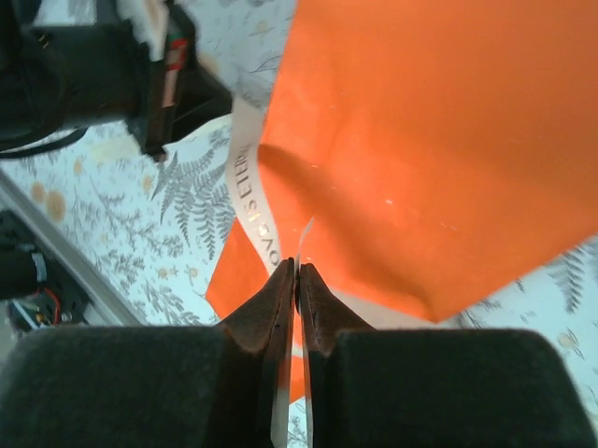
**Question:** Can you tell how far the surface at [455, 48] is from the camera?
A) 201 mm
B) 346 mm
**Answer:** A) 201 mm

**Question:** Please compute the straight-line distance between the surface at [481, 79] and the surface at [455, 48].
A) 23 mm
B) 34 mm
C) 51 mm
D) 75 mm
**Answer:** A) 23 mm

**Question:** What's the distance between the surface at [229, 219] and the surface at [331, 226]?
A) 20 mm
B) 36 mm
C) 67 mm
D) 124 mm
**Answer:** D) 124 mm

